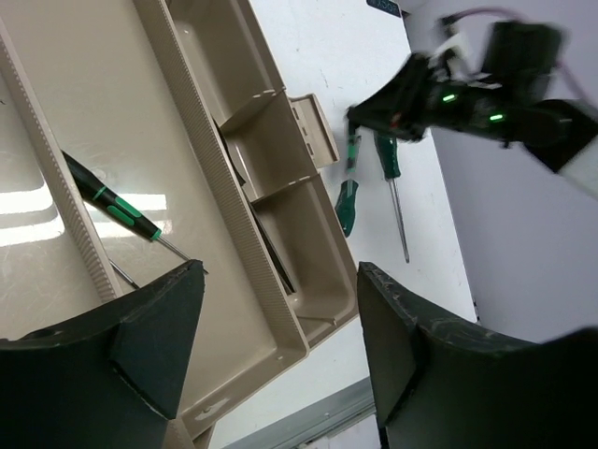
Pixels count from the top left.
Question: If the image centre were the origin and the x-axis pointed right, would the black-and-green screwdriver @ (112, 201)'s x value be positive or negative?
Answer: Negative

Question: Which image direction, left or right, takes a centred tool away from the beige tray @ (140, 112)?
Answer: Right

